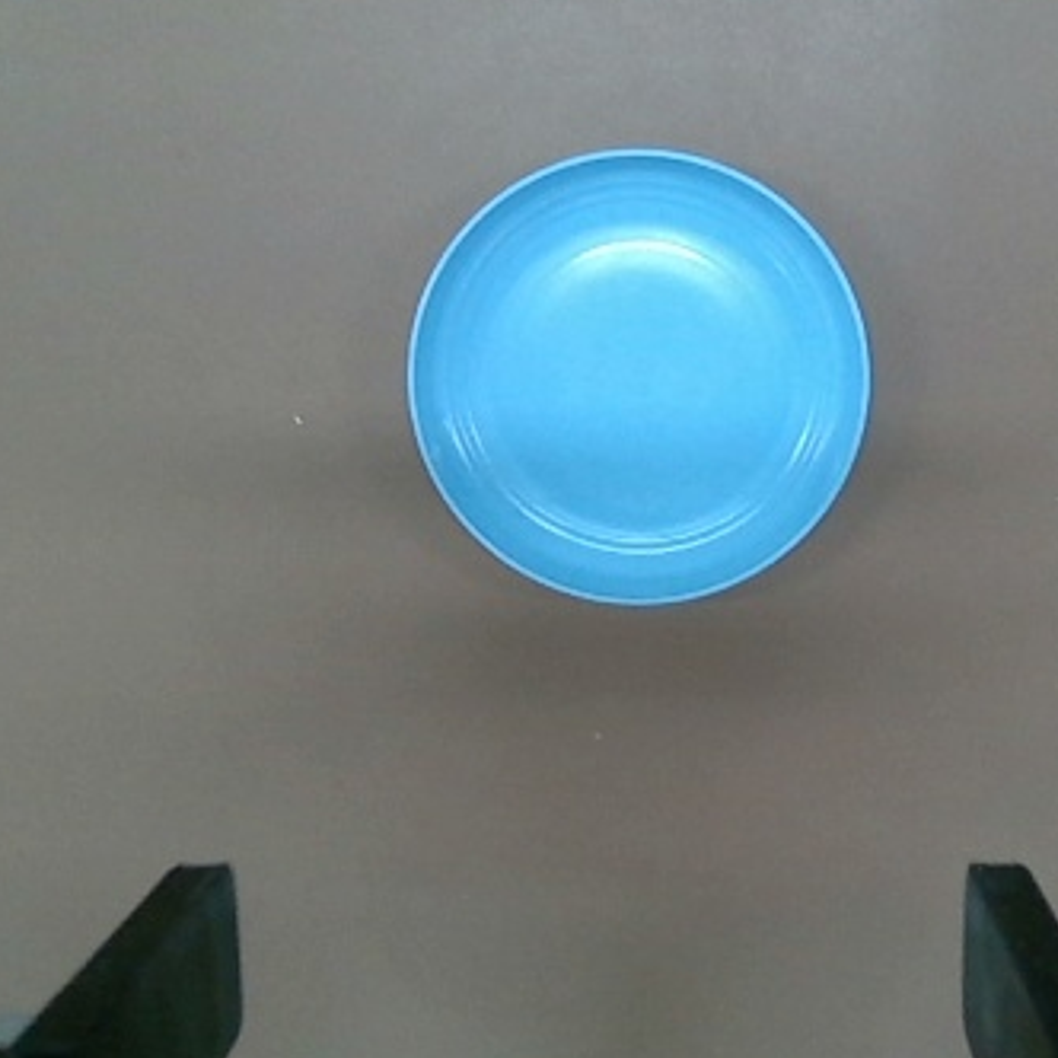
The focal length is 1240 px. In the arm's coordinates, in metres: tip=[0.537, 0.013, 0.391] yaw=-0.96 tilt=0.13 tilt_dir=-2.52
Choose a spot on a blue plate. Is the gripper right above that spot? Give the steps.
Blue plate: pixel (642, 355)
Spot straight below the gripper: (656, 373)
Gap right in the image: about -0.006 m
Gap up in the image: about 0.009 m
Image right, in the arm's axes = (cos(yaw), sin(yaw)) = (cos(-0.96), sin(-0.96)) = (0.574, -0.819)
Image up, in the arm's axes = (-sin(yaw), cos(yaw)) = (0.819, 0.574)
Move = gap right * image right + gap up * image up = -0.006 * (0.574, -0.819) + 0.009 * (0.819, 0.574) = (0.004, 0.010) m
New position = tip + move = (0.537, 0.013) + (0.004, 0.010) = (0.541, 0.023) m
Length of the move = sqrt(0.004^2 + 0.010^2) = 0.011 m
Lined up (within 0.02 m)? 0.011 < 0.02, so yes
